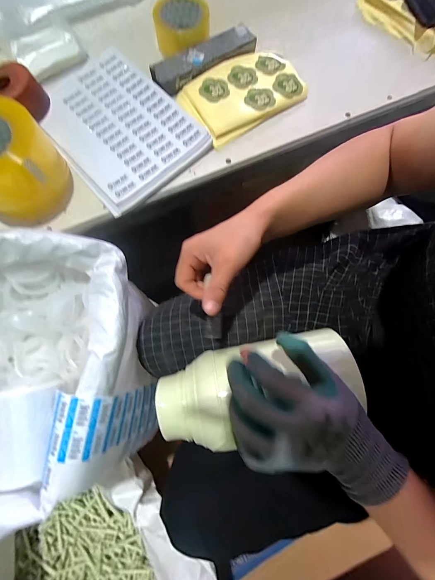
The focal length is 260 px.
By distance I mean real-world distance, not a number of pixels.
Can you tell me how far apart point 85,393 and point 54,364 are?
0.418 ft

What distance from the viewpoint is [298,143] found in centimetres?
47.1

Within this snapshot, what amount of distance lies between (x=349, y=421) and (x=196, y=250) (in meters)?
0.23

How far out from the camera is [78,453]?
1.006ft

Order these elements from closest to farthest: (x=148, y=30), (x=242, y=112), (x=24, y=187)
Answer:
1. (x=24, y=187)
2. (x=242, y=112)
3. (x=148, y=30)

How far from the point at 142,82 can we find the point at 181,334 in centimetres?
45.5

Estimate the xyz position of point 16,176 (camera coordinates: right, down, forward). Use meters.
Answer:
(-0.289, -0.164, 0.376)

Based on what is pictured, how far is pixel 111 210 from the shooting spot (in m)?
0.42

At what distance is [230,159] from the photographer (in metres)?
0.46

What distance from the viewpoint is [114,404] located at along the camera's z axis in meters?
0.34

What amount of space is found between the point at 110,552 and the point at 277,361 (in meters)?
0.75

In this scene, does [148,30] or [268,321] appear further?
[148,30]

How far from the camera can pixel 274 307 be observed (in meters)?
0.40

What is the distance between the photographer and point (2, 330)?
39.1 centimetres

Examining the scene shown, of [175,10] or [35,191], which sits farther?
[175,10]

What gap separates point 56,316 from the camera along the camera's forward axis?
0.39m

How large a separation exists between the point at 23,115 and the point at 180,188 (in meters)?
0.24

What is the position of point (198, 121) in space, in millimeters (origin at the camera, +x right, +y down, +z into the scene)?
(-34, -295, 456)

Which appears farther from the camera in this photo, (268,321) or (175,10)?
(175,10)

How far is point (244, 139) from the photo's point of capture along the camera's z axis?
0.46 metres

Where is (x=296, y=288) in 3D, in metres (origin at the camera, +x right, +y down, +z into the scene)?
(0.126, -0.003, 0.418)

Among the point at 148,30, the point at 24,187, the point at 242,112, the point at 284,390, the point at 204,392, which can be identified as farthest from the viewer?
the point at 148,30

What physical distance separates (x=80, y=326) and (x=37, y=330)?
2.30 inches
